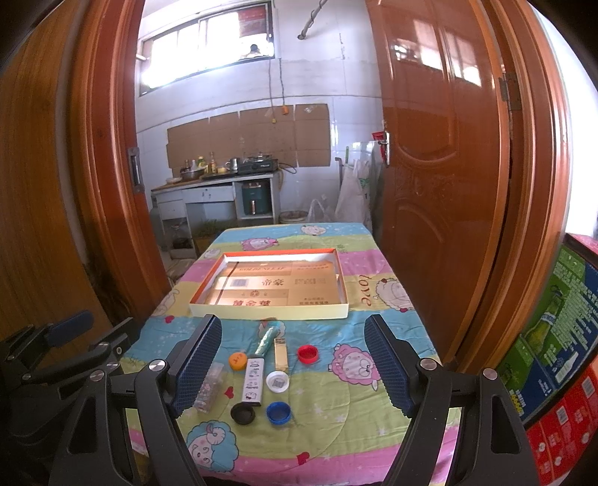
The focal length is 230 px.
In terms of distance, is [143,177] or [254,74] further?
[143,177]

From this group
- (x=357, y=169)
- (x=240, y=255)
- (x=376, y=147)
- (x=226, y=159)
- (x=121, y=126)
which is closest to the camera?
(x=121, y=126)

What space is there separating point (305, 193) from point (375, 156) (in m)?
0.824

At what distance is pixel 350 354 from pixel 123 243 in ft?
1.509

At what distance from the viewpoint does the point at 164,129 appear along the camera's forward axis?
6.793 feet

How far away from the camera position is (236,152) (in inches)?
85.66

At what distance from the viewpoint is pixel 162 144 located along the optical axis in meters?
2.149

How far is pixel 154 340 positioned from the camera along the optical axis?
35.2 cm

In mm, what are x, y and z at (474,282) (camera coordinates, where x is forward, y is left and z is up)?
(489, -494, -73)

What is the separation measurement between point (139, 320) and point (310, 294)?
1.220 feet

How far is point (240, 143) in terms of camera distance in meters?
2.137

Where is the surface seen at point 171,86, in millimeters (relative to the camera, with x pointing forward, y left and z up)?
(1839, 1423, 1958)

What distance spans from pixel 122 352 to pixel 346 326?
0.334 metres

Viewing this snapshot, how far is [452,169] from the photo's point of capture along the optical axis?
21.42 inches

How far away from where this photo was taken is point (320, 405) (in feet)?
0.814

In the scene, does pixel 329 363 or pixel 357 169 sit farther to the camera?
pixel 357 169

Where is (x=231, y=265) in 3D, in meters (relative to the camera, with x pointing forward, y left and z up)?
(0.598, 0.168, -0.026)

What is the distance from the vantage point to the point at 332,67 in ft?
5.682

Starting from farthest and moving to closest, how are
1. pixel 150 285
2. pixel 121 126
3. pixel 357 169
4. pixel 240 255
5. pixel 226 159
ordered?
pixel 226 159 > pixel 357 169 > pixel 240 255 > pixel 150 285 > pixel 121 126

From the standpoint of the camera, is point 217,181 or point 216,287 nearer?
point 216,287

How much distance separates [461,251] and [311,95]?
210.0 cm

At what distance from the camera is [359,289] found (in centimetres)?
47.5

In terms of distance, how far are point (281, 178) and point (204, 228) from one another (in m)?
0.929
